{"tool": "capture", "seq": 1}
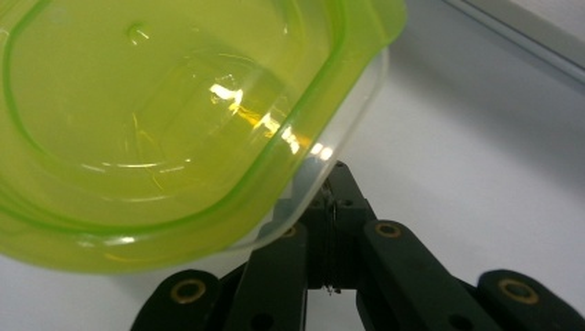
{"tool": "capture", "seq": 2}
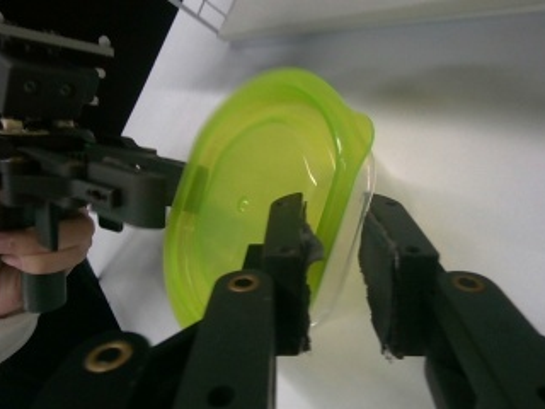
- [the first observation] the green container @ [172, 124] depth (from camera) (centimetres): 11.3
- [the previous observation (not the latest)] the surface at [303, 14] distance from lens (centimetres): 13.1
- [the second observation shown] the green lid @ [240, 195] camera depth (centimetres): 15.0
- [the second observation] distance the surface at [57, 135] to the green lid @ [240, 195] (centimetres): 13.5
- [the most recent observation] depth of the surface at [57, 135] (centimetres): 22.1
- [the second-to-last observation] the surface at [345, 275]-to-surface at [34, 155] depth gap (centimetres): 3.3
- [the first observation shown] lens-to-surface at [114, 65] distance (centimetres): 12.0
